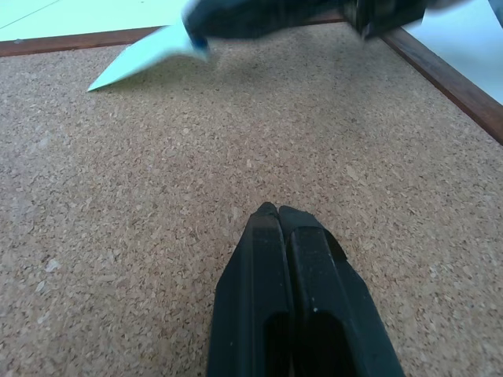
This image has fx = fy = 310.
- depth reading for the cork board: 11 centimetres
